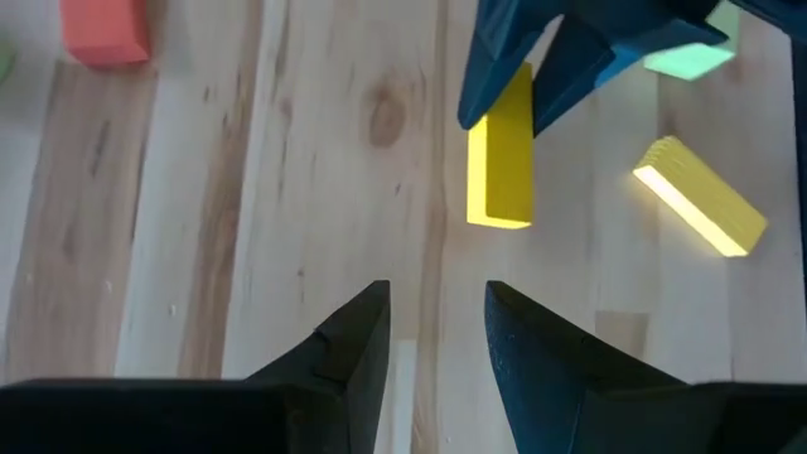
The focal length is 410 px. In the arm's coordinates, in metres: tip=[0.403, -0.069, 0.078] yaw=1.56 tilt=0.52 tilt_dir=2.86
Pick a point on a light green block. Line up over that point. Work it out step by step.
Light green block: at (685, 62)
Spot straight below the gripper: (399, 298)
Gap right in the picture ≈ 0.160 m
Gap up in the picture ≈ 0.129 m
Picture right, in the arm's axes = (cos(yaw), sin(yaw)) = (cos(1.56), sin(1.56)) = (0.011, 1.000)
Picture up, in the arm's axes = (-sin(yaw), cos(yaw)) = (-1.000, 0.011)
Move = gap right · picture right + gap up · picture up = 0.160 · (0.011, 1.000) + 0.129 · (-1.000, 0.011) = (-0.127, 0.161) m
Target = tip + move = (0.403, -0.069) + (-0.127, 0.161) = (0.276, 0.092) m
Distance to move = √((-0.127)² + 0.161²) = 0.205 m
Lined up to begin with (within 0.02 m)? 0.205 ≥ 0.02, so no
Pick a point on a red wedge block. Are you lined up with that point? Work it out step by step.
Red wedge block: at (105, 27)
Spot straight below the gripper: (399, 298)
Gap right in the picture ≈ -0.133 m
Gap up in the picture ≈ 0.119 m
Picture right, in the arm's axes = (cos(yaw), sin(yaw)) = (cos(1.56), sin(1.56)) = (0.011, 1.000)
Picture up, in the arm's axes = (-sin(yaw), cos(yaw)) = (-1.000, 0.011)
Move = gap right · picture right + gap up · picture up = -0.133 · (0.011, 1.000) + 0.119 · (-1.000, 0.011) = (-0.120, -0.132) m
Target = tip + move = (0.403, -0.069) + (-0.120, -0.132) = (0.283, -0.201) m
Distance to move = √((-0.120)² + (-0.132)²) = 0.178 m
Lined up (within 0.02 m)? 0.178 ≥ 0.02, so no
